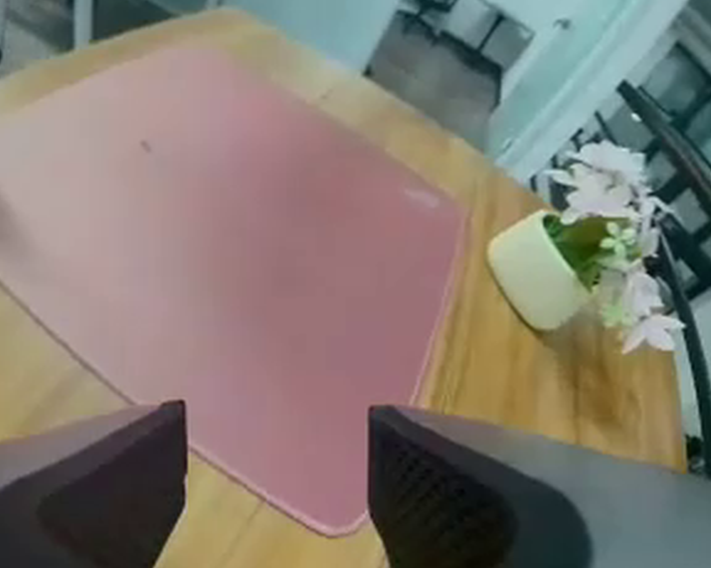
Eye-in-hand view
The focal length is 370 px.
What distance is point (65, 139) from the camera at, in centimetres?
~25.9 cm
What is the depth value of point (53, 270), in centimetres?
~21.2 cm
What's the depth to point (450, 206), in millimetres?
~488 mm
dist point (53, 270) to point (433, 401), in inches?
~12.5 in
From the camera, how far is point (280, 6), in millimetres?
~1714 mm
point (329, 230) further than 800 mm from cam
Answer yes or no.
no
